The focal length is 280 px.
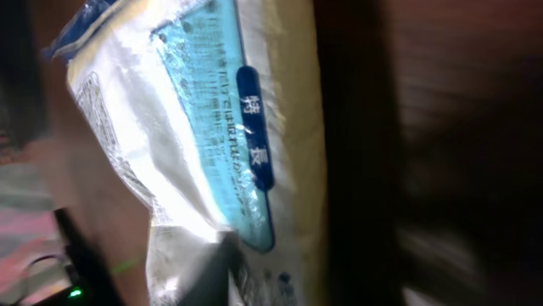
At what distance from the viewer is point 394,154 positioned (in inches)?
3.01

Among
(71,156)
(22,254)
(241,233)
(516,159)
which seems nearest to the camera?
(516,159)

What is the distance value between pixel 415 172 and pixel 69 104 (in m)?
0.359

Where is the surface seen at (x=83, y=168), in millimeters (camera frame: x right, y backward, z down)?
(-229, -338, 21)

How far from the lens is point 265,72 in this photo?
0.070 metres

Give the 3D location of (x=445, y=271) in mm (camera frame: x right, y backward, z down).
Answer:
(48, -75, 33)

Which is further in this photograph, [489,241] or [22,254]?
[22,254]

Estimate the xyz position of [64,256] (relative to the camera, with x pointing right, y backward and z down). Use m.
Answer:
(-0.345, -0.460, 0.176)

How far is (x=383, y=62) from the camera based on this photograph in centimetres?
7.3

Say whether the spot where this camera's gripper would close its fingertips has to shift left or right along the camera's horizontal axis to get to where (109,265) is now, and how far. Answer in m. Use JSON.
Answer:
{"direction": "left", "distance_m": 0.219}

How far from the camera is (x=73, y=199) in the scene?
17.32 inches

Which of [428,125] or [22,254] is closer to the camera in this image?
[428,125]

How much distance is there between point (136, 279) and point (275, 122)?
0.306 m

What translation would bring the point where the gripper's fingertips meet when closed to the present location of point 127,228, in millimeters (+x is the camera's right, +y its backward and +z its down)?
(-140, -177, 41)

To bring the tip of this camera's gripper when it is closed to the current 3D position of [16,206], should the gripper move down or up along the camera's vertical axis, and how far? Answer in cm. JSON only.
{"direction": "down", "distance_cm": 12.0}

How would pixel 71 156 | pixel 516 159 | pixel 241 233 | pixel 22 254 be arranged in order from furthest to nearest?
pixel 22 254
pixel 71 156
pixel 241 233
pixel 516 159

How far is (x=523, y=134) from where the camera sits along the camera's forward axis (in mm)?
57

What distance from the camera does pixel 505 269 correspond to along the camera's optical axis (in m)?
0.065

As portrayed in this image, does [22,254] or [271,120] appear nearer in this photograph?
[271,120]

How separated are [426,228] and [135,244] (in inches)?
10.50

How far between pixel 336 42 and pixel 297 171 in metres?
0.039

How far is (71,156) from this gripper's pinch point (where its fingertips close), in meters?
0.385

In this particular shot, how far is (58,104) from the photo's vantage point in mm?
342

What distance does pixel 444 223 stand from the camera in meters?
0.072

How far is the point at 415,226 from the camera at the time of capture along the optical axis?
0.077 metres

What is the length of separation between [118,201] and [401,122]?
10.85 inches

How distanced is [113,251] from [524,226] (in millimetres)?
390
